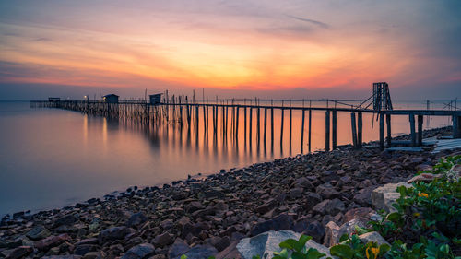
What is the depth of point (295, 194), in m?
7.992
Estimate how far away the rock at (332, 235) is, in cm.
395.9
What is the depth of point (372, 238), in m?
2.799
